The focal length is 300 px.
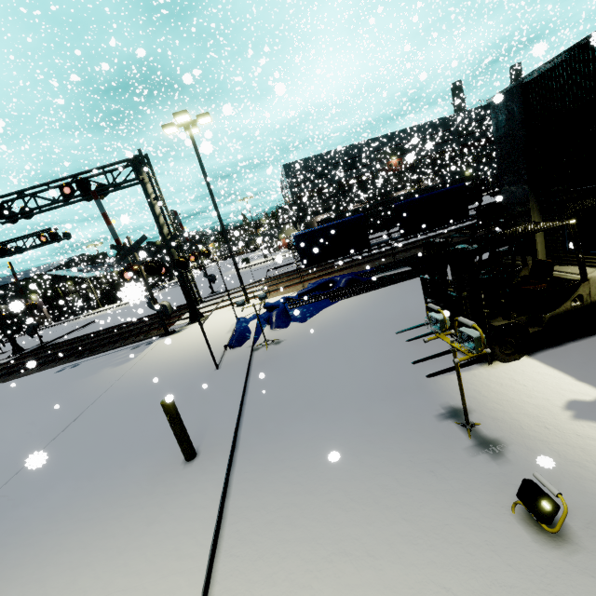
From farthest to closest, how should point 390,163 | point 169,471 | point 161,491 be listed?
point 390,163
point 169,471
point 161,491

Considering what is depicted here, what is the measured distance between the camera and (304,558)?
3242 mm

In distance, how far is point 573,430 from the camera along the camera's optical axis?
12.4 feet

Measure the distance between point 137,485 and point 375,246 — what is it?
23.0 meters

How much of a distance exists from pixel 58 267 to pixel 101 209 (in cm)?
4794

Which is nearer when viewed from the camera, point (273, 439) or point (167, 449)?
point (273, 439)

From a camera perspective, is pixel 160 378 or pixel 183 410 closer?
pixel 183 410

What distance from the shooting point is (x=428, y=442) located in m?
4.23

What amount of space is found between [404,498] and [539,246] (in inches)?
290

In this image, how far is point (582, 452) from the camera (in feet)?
11.4

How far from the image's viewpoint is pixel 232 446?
525 cm

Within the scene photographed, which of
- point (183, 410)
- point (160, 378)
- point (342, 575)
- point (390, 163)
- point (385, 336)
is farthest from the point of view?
point (390, 163)

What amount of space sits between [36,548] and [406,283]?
12276mm

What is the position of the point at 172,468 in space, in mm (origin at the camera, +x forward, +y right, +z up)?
(5078, -2134, -2912)

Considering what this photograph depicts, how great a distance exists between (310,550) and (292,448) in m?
1.66

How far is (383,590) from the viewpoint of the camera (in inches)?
109

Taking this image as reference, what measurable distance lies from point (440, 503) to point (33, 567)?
210 inches

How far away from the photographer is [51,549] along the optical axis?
416 centimetres

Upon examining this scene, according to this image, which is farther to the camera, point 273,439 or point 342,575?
point 273,439

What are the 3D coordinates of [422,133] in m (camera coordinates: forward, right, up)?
(55.28, 23.06, 30.49)

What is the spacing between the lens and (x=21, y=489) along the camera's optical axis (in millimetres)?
5797

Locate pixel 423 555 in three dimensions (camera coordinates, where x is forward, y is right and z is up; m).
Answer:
(2.95, 1.24, -2.54)

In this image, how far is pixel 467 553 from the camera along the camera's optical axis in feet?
9.38
